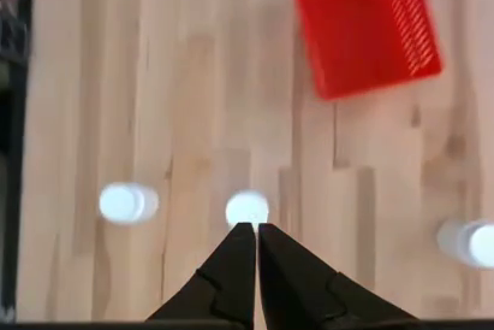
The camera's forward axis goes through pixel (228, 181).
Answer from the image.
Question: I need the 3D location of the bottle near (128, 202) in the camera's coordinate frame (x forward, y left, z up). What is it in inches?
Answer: (14.6, 3.7, -1.0)

